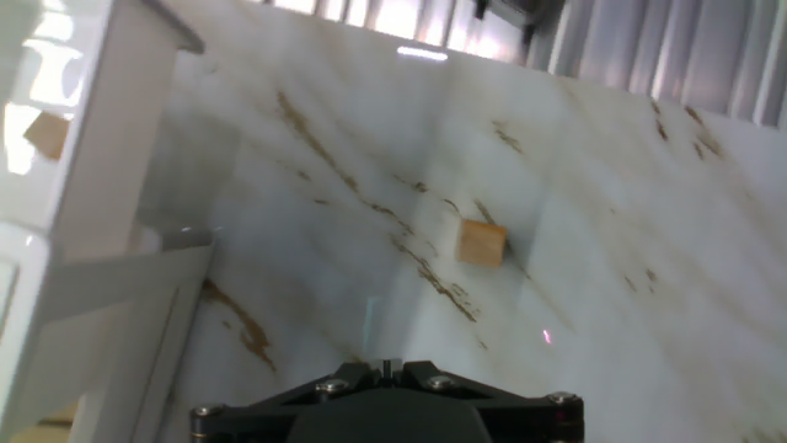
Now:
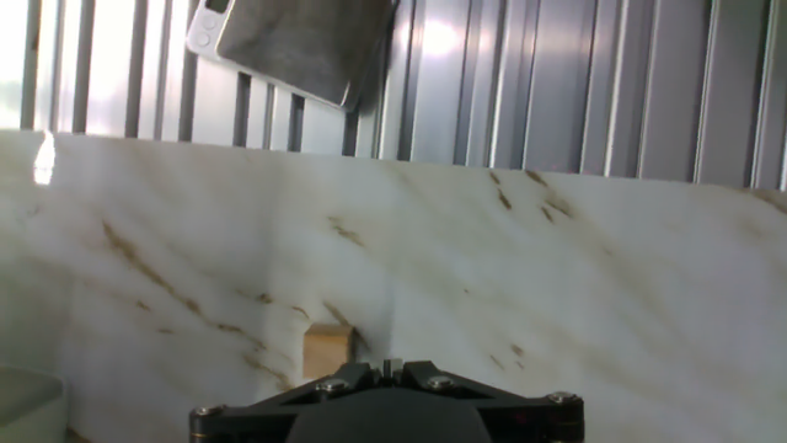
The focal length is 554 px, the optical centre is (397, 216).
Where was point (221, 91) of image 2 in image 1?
out of view
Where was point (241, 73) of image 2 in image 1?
out of view
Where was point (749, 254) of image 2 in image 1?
out of view
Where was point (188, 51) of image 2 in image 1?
out of view
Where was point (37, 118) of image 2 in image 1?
out of view
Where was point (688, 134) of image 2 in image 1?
out of view
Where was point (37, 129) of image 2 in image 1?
out of view
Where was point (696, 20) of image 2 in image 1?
out of view
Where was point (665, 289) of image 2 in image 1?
out of view
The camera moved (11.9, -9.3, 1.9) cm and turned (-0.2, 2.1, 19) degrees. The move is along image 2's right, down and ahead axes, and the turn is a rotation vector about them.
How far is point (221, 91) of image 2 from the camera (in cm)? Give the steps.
Same point in image 1: out of view, so can't triangulate
Estimated depth ≈ 40.5 cm
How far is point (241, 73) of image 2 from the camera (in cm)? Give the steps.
Same point in image 1: out of view, so can't triangulate
Estimated depth ≈ 40.4 cm
